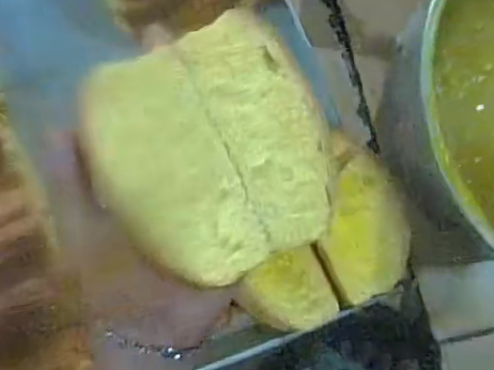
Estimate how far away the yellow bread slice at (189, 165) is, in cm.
32.3
